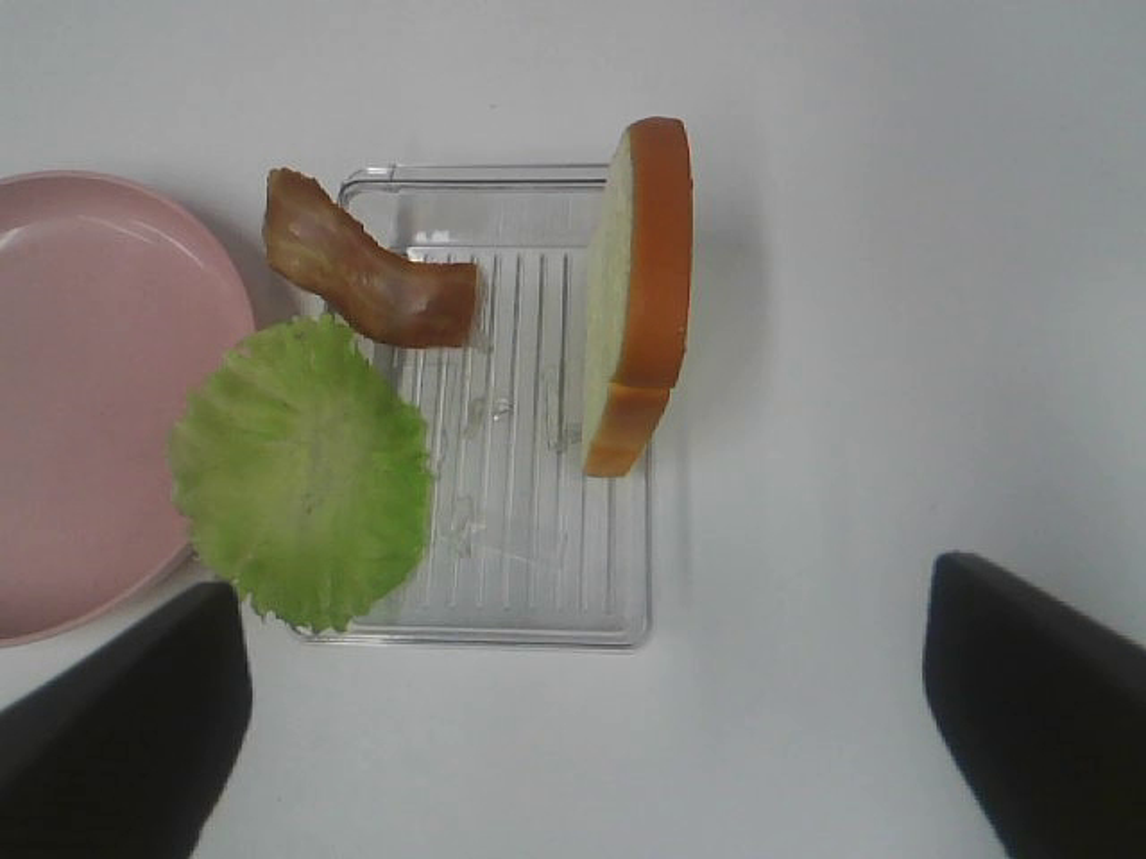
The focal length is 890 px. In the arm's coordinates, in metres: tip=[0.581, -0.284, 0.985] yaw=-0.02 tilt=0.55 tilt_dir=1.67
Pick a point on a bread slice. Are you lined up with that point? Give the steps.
Bread slice: at (641, 240)
Spot straight below the gripper: (603, 585)
Error right in the image: about 0.014 m
Error up in the image: about 0.102 m
Image right, in the arm's axes = (cos(yaw), sin(yaw)) = (cos(-0.02), sin(-0.02)) = (1.000, -0.020)
Image up, in the arm's axes = (-sin(yaw), cos(yaw)) = (0.020, 1.000)
Move = error right * image right + error up * image up = 0.014 * (1.000, -0.020) + 0.102 * (0.020, 1.000) = (0.016, 0.102) m
New position = tip + move = (0.581, -0.284) + (0.016, 0.102) = (0.597, -0.182) m
Distance to move = sqrt(0.016^2 + 0.102^2) = 0.103 m
Lined up (within 0.02 m)? 0.103 >= 0.02, so no
